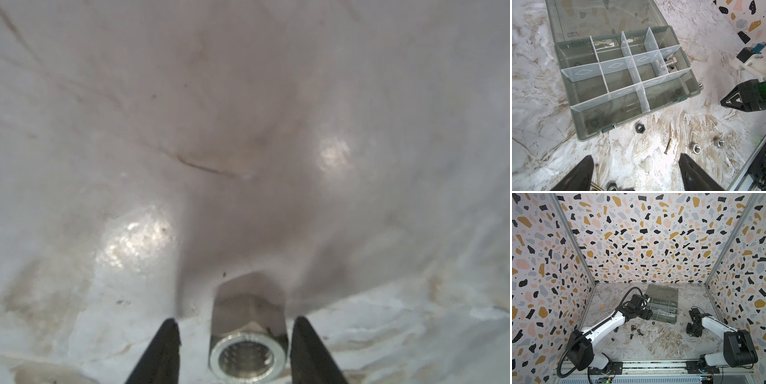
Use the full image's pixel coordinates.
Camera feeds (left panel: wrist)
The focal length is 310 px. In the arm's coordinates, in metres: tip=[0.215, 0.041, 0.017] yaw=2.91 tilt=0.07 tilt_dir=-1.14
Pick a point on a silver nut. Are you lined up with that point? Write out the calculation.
Silver nut: at (247, 355)
Going straight down, the gripper lands at: (233, 335)
Gap right in the picture ≈ 0.004 m
Gap up in the picture ≈ -0.005 m
Picture right, in the arm's axes = (cos(yaw), sin(yaw)) = (cos(2.91), sin(2.91)) = (-0.973, 0.230)
Picture up, in the arm's axes = (-sin(yaw), cos(yaw)) = (-0.230, -0.973)
Move = gap right × picture right + gap up × picture up = 0.004 × (-0.973, 0.230) + (-0.005) × (-0.230, -0.973) = (-0.003, 0.006) m
New position = tip + move = (0.215, 0.041) + (-0.003, 0.006) = (0.212, 0.047) m
Distance to move = √((-0.003)² + 0.006²) = 0.007 m
Lined up (within 0.02 m)? 0.007 < 0.02, so yes
